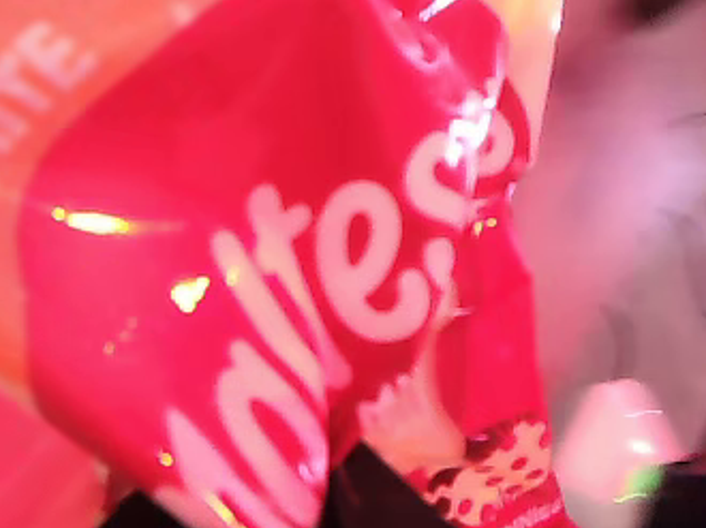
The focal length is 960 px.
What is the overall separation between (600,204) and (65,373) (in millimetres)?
549

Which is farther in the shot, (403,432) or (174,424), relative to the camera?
(403,432)

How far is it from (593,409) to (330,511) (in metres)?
0.445

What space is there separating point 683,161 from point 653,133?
0.123 feet

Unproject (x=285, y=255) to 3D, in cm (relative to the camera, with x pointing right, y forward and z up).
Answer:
(-0.7, 9.5, 0.1)

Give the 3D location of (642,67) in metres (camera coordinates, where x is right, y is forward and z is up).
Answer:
(0.192, 0.675, 0.132)

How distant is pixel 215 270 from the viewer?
3.55 inches

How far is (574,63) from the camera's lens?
0.615 meters

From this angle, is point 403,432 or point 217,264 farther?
point 403,432

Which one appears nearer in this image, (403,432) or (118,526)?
(118,526)

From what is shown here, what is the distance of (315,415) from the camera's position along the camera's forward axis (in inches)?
3.77

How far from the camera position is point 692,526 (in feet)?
1.598

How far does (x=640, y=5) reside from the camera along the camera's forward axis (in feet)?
2.263

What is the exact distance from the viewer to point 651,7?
0.699 metres

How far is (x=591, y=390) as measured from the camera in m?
0.544

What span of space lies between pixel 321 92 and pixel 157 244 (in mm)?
26

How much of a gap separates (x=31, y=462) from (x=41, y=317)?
0.255 metres

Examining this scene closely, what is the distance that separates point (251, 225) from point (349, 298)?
0.046 ft

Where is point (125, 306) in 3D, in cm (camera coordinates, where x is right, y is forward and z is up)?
(-2.1, 8.7, -0.4)

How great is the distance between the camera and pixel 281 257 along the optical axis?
9.5 centimetres

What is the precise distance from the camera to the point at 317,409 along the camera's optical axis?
0.096 m
